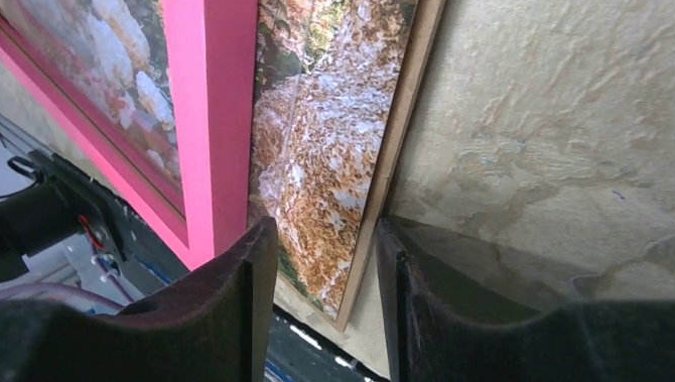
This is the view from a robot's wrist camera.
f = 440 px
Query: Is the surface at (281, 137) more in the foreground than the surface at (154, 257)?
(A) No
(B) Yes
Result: (B) Yes
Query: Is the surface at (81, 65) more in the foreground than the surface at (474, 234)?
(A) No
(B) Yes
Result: (A) No
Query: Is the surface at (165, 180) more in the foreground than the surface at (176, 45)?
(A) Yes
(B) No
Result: (B) No
